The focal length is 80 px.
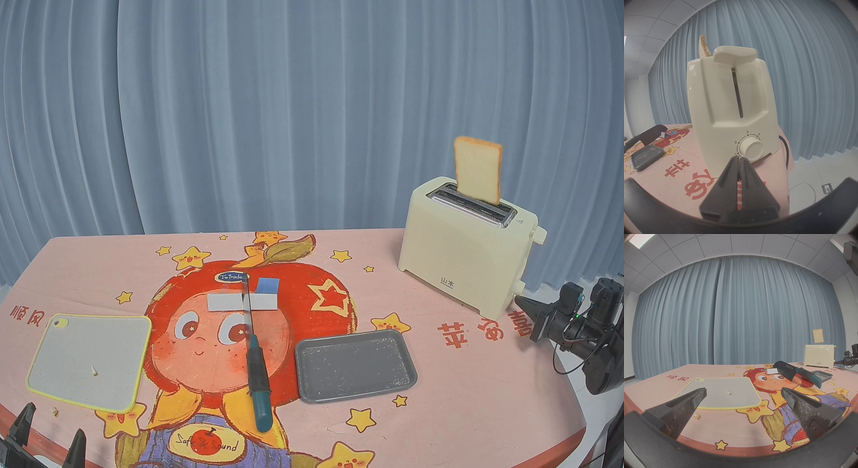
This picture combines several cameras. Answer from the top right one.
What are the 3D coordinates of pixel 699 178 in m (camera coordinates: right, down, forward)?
(-0.065, 0.097, 0.095)

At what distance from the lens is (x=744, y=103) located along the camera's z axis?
10.1 centimetres

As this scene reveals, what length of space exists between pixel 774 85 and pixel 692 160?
34.58 inches

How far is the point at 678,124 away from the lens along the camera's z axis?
58.8cm

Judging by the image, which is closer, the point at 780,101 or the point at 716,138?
the point at 716,138

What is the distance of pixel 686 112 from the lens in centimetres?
123.2

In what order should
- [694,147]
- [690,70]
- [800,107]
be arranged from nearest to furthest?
1. [690,70]
2. [694,147]
3. [800,107]

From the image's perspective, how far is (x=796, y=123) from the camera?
0.77 m

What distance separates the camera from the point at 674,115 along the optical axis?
1449mm

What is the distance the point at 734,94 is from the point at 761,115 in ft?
0.15

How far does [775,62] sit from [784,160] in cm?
88.2

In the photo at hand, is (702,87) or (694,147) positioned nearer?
(702,87)

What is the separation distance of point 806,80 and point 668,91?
2416 millimetres

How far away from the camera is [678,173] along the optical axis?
10.2cm

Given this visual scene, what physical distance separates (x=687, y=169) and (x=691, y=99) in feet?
0.43

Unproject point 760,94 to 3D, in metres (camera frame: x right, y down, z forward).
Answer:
(0.027, -0.031, 0.107)

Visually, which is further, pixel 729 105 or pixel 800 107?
pixel 800 107

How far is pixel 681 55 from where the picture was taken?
99.5 centimetres

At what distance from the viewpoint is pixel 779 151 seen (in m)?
0.13

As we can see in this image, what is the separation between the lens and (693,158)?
14.5 centimetres

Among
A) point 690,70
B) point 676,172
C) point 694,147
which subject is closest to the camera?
point 690,70

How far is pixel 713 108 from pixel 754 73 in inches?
2.89

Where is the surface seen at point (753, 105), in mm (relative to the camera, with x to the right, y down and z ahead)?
(17, -16, 105)
